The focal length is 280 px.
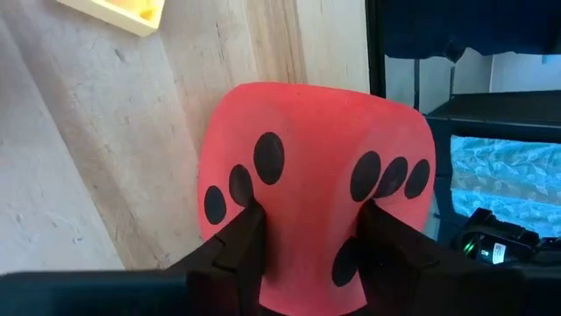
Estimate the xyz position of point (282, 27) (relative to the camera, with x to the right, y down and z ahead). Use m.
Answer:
(0.000, -0.066, 0.141)

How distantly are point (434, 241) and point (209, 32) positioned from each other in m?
0.112

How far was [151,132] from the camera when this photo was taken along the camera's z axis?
11.3 cm

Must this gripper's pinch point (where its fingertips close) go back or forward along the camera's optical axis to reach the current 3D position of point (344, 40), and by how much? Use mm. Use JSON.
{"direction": "forward", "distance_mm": 61}

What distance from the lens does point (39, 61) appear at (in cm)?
8.8

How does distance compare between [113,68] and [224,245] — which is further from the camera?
[113,68]

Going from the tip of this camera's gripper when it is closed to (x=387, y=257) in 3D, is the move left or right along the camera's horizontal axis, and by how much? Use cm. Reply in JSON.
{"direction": "right", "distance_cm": 1.7}

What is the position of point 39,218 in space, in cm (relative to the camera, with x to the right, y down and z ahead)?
(-8.4, 2.0, 9.7)

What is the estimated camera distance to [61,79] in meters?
0.092

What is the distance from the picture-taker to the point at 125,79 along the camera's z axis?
0.104 m

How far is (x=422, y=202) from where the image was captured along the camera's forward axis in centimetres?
11.5

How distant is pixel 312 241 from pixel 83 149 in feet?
0.282

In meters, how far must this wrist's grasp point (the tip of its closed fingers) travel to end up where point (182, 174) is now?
0.058

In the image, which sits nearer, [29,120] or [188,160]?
[29,120]

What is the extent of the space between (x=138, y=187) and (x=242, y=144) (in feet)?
0.161

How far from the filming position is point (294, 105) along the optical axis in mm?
88

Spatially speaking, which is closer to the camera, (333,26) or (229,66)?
(229,66)

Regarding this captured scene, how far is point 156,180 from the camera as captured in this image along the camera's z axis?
0.119 metres

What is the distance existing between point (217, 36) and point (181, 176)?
0.063 metres

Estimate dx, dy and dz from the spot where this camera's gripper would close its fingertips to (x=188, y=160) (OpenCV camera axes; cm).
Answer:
(-5.2, -1.9, 1.6)

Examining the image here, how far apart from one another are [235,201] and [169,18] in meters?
0.074

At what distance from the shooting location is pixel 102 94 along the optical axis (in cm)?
10.0

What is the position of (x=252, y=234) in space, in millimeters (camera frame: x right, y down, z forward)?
(-8, 20, 76)

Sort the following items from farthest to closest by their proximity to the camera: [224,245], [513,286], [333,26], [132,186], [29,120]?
[333,26] → [132,186] → [29,120] → [224,245] → [513,286]

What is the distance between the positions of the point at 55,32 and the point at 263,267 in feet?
0.325

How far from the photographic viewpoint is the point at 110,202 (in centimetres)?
11.0

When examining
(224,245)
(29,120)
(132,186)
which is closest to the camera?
(224,245)
